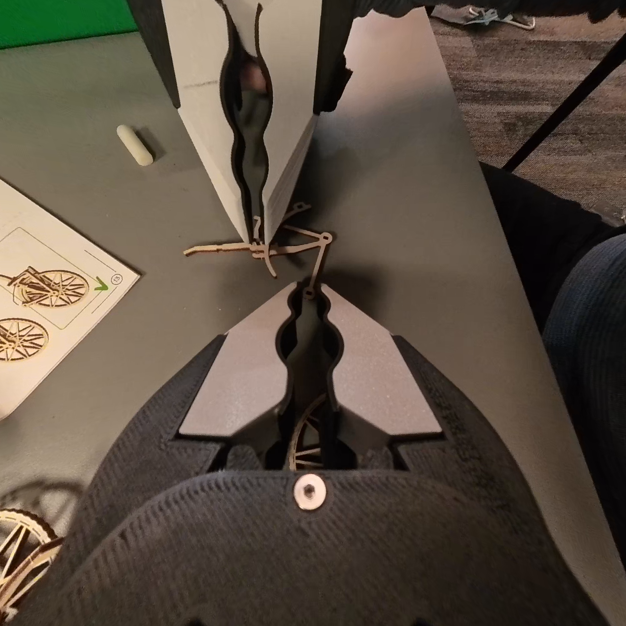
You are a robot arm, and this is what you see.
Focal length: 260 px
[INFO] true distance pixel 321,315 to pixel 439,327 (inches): 3
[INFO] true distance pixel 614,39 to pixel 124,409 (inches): 102
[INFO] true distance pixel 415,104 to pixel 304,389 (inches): 9
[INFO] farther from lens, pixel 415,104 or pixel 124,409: pixel 415,104
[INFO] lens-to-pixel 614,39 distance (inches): 55
